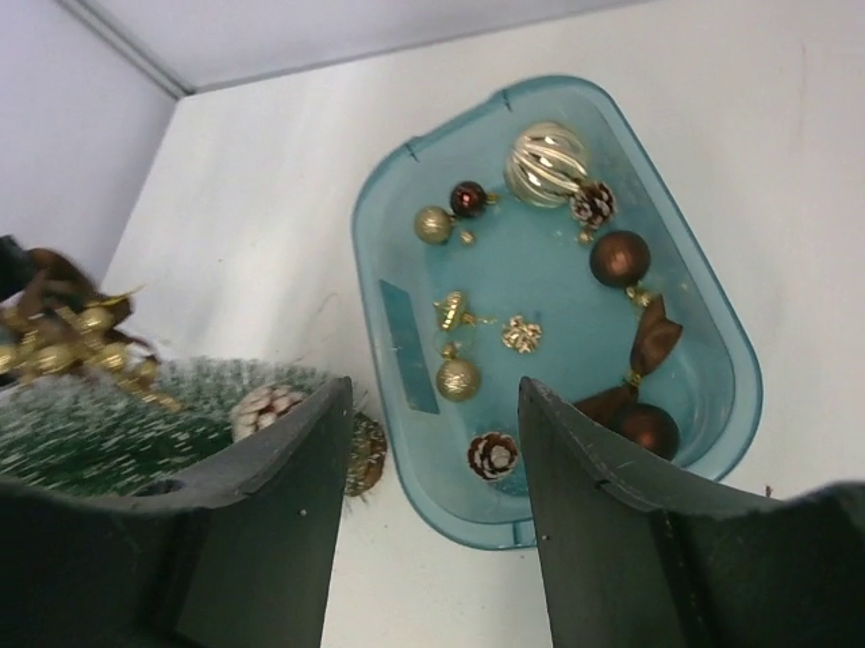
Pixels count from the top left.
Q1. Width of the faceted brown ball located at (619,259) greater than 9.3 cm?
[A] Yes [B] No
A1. B

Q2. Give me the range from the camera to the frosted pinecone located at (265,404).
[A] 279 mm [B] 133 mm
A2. A

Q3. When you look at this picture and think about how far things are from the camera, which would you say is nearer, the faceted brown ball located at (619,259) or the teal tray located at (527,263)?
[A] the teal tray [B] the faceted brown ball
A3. B

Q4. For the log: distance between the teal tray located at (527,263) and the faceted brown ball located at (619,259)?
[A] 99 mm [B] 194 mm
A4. A

